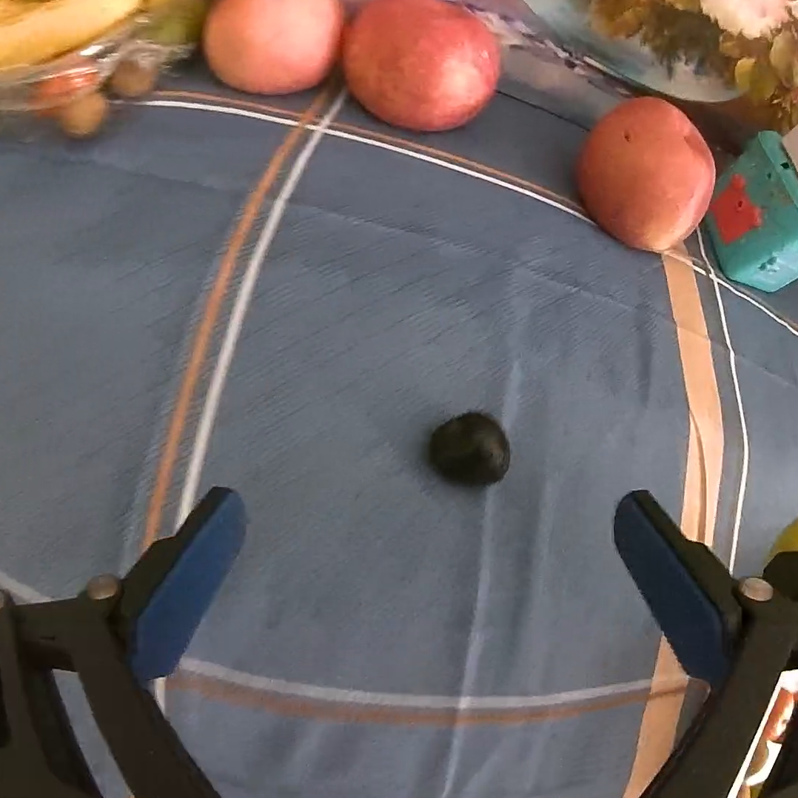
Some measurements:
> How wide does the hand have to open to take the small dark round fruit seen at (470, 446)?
about 2.7 cm
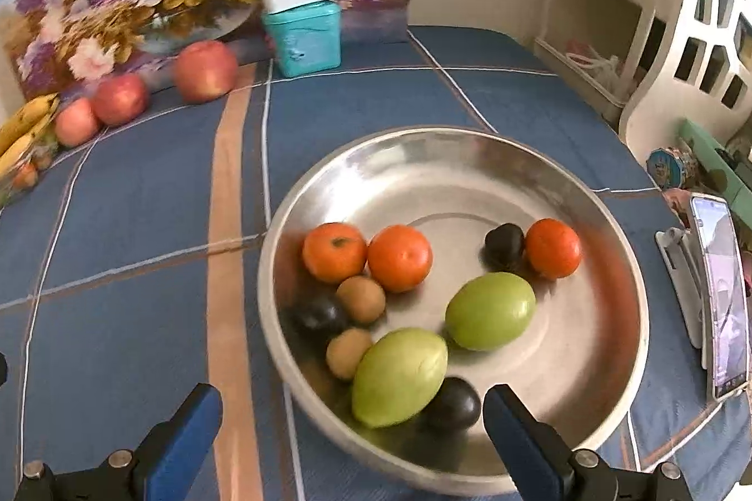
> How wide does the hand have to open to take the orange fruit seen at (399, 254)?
about 3.6 cm
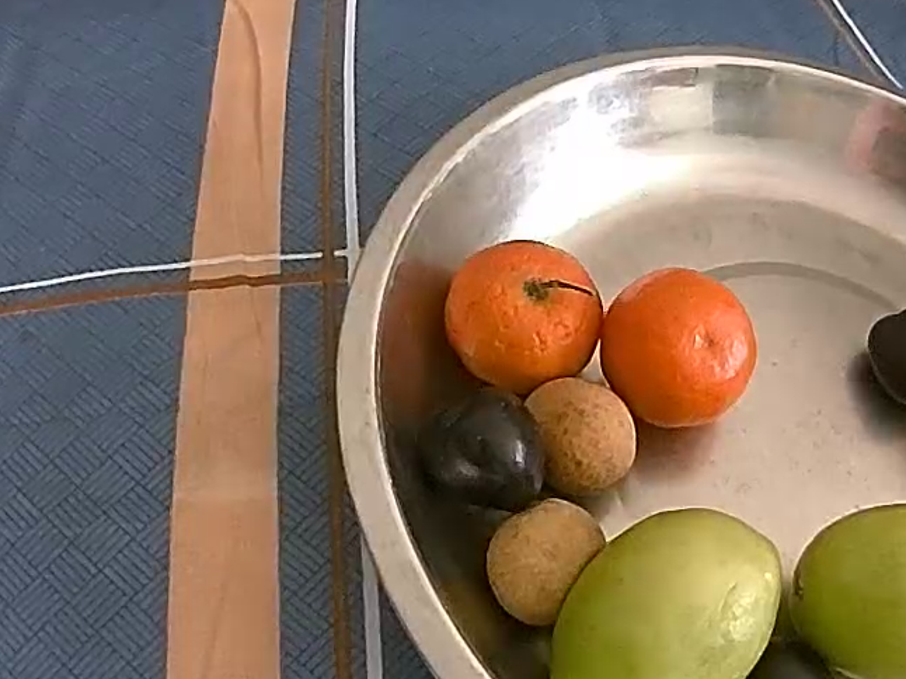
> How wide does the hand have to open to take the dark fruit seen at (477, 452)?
about 2.3 cm
